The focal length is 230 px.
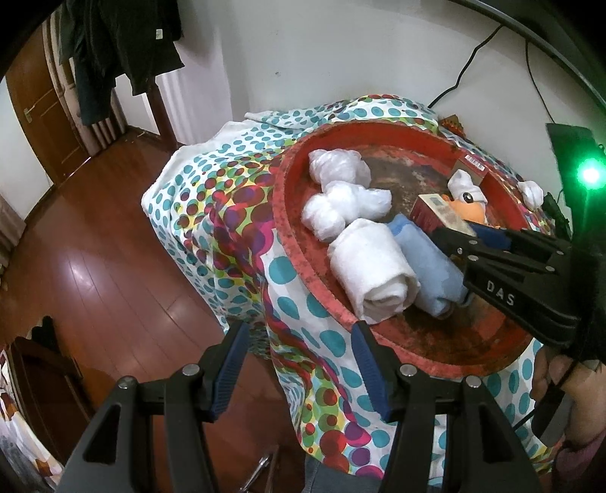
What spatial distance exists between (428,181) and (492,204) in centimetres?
11.3

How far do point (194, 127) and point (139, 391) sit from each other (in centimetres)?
129.2

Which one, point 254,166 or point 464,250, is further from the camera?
point 254,166

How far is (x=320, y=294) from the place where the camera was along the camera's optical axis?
139 millimetres

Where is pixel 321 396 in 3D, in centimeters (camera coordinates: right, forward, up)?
(2.7, 24.5, -16.2)

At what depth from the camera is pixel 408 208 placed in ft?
0.760

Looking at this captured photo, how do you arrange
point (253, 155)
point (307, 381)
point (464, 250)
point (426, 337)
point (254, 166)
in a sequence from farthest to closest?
point (253, 155), point (254, 166), point (307, 381), point (426, 337), point (464, 250)

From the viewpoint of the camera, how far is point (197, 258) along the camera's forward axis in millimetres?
379

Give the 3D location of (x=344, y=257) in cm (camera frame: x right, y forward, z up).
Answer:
(2.9, 15.1, 0.3)

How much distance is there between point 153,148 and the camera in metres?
1.355

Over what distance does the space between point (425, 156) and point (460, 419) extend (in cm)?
34.7

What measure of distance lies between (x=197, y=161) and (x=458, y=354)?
55.2 centimetres

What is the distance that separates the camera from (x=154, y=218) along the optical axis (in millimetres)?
418

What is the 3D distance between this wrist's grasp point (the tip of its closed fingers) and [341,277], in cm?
4.4

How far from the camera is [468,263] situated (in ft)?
0.348

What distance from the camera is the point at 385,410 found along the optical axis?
62mm

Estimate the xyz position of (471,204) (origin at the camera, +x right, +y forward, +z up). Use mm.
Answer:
(173, 181, 57)

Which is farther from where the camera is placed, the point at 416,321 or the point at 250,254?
the point at 250,254

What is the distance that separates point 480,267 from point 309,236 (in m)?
0.143

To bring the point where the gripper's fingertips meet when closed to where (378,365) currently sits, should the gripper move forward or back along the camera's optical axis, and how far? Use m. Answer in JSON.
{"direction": "back", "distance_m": 0.053}

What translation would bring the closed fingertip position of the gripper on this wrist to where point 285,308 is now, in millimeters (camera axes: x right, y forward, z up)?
(-11, 61, -4)

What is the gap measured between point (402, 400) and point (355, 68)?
2.038ft

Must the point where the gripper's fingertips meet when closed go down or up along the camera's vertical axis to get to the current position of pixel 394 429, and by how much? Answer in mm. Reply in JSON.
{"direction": "down", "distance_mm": 129}

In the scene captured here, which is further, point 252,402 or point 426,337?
point 252,402

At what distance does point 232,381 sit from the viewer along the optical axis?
3.23 inches

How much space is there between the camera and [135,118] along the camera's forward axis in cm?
136.0

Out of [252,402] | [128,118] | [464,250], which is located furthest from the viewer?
[128,118]
